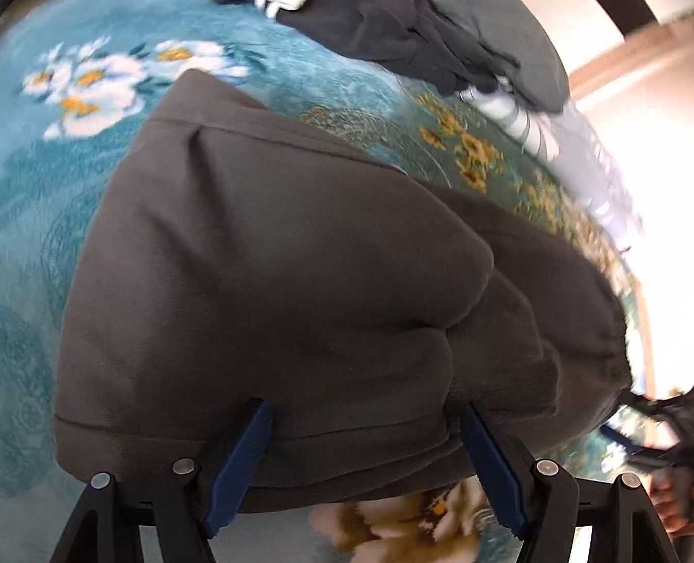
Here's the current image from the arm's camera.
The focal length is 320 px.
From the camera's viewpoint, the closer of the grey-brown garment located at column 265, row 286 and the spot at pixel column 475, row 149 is the grey-brown garment located at column 265, row 286.
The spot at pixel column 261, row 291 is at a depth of 115 millimetres.
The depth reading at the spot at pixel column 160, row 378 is 95 millimetres.
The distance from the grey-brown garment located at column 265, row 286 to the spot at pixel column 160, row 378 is 52 millimetres.
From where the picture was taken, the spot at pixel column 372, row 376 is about 114 millimetres away.
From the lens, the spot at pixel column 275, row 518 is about 105 millimetres away.
